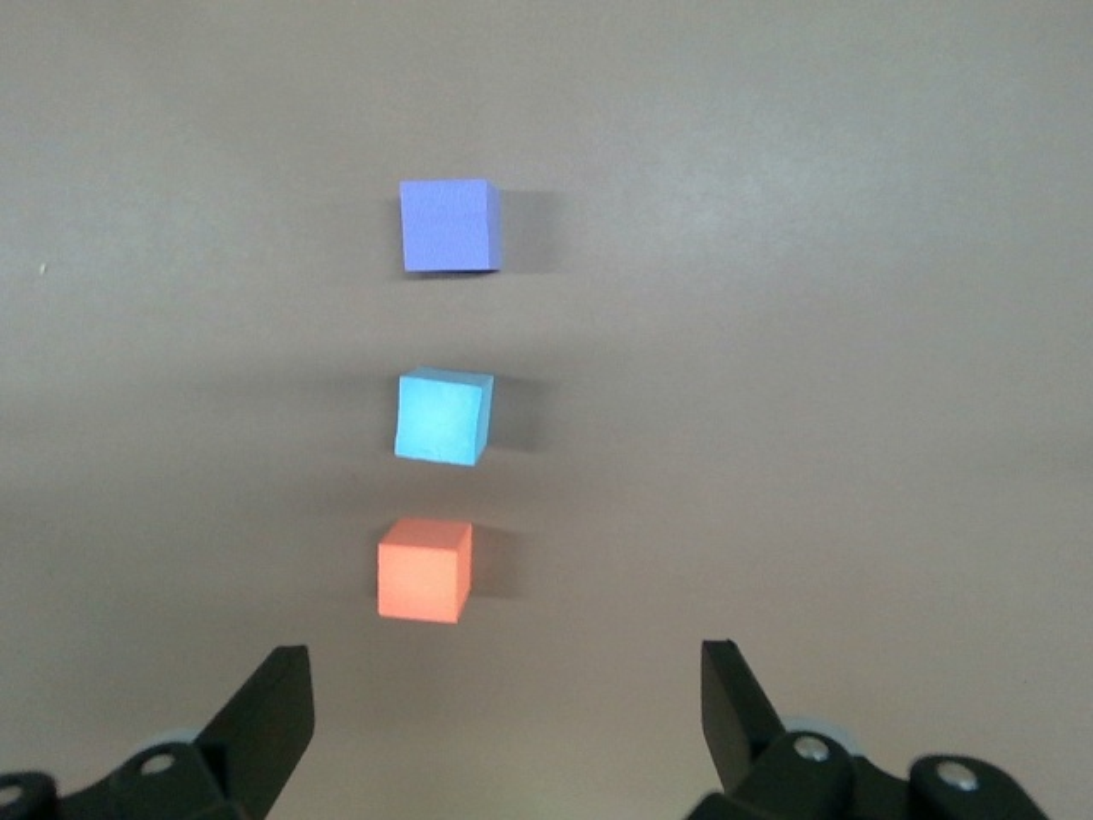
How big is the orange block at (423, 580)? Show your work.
Actual size: about 8.0 cm
Edges: (422, 618), (426, 519)
Size in the image = sqrt((426 - 422)^2 + (618 - 519)^2) = 99 px
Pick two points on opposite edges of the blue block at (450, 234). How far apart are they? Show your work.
Actual size: about 6.0 cm
Edges: (449, 179), (452, 270)
Size in the image = sqrt((452 - 449)^2 + (270 - 179)^2) = 91 px
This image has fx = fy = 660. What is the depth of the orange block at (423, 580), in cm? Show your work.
Depth = focal length * actual size / size in the image = 660 * 8.0 / 99 = 53.3 cm
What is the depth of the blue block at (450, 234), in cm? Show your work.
Depth = focal length * actual size / size in the image = 660 * 6.0 / 91 = 43.5 cm
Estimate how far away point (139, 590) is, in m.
0.598
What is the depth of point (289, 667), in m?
0.142
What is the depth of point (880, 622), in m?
0.554
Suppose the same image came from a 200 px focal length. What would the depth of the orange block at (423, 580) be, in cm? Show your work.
Depth = focal length * actual size / size in the image = 200 * 8.0 / 99 = 16.2 cm
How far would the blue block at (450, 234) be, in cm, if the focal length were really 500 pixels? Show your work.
Depth = focal length * actual size / size in the image = 500 * 6.0 / 91 = 33.0 cm
